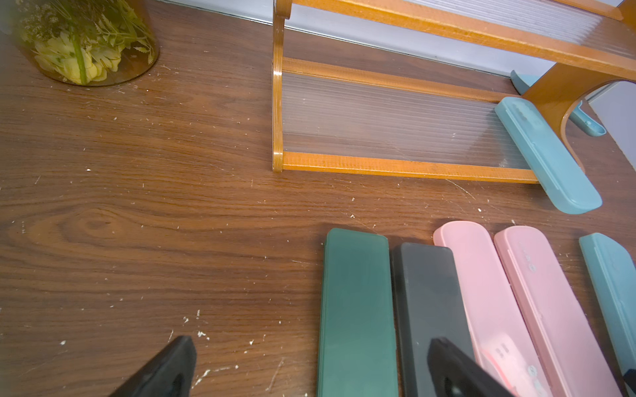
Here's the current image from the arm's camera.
Q: Left/right offset of the black case at pixel (429, 303) with respect to the end effector (mm)? No need to be exact. Number only. Count right as positive.
A: 116
Q: to point at the teal case at pixel (356, 353) how must the gripper move in left right and up down
Answer in mm. No need to be exact. Number only. Positive means right and up.
A: [34, -105]
Q: Along the line the hand is pointing, how far ahead of the fingertips does the black case at pixel (429, 303) lie (mm)? No need to be exact. Number only.
A: 106
Q: Compute the distance along the gripper's forward axis from the finger tips to the teal case at pixel (356, 353). Answer in mm. No need to be exact. Number only.
A: 63
